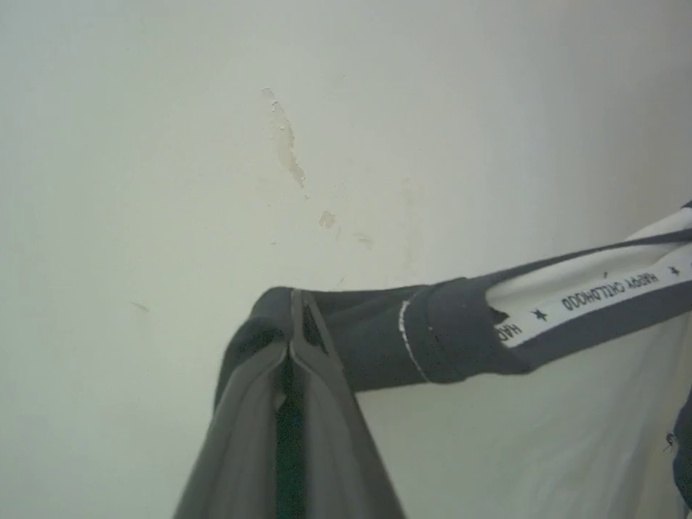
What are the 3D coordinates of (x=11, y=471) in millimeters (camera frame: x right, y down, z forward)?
(-260, 168, 239)

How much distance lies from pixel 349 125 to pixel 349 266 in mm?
140

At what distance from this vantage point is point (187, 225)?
29.1 cm

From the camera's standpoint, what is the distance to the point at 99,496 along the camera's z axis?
0.266 m

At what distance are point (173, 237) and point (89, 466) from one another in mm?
199

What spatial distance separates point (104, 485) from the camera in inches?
10.52

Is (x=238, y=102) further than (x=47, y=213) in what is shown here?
Yes

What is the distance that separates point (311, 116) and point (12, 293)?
0.294 metres

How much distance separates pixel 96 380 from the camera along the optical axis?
261mm

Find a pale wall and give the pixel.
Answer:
(56,181)

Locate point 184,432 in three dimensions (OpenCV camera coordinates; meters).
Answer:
(-0.138, 0.149, 0.290)

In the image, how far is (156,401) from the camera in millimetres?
280

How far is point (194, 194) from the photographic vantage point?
11.53 inches

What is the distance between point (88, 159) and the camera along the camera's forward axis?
0.850 ft

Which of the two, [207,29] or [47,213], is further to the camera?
[207,29]

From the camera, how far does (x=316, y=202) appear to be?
338 mm

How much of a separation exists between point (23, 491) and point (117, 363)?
0.124 m
